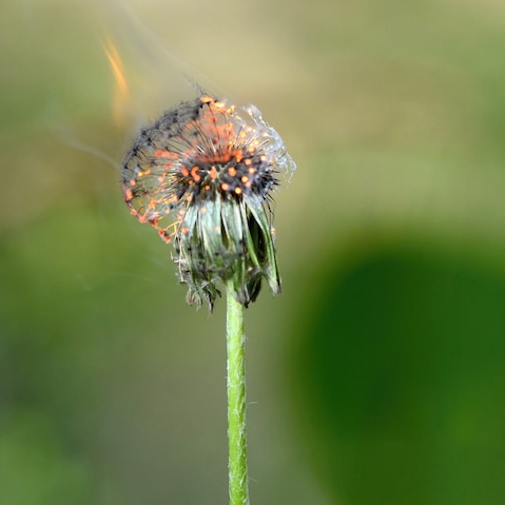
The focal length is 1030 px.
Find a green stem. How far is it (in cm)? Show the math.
Position in the image: (236, 404)
Endpoints: (228, 292), (238, 503)
Span in the image = sqrt((238 - 228)^2 + (503 - 292)^2) = 211 px
Actual span ≈ 3.1 cm
Depth = focal length * actual span / span in the image = 1030 * 3.1 / 211 = 15.1 cm
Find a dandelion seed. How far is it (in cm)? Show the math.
Position in the image: (211, 194)
Endpoints: (188, 101), (245, 306)
Span in the image = sqrt((245 - 188)^2 + (306 - 101)^2) = 213 px
Actual span ≈ 3.3 cm
Depth = focal length * actual span / span in the image = 1030 * 3.3 / 213 = 16.0 cm
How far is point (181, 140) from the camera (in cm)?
17.1
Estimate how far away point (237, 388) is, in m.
0.154
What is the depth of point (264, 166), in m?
0.160
